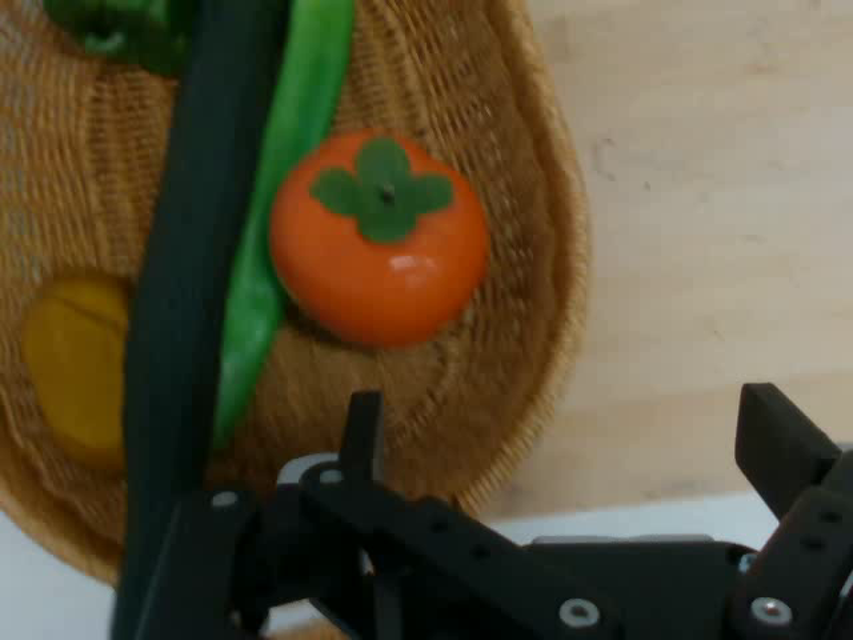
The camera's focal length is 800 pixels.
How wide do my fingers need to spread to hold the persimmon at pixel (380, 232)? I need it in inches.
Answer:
3.4 inches
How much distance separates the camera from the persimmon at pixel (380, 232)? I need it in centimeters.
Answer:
29.8 centimeters
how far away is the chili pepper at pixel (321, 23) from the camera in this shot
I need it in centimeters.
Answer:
36.7 centimeters
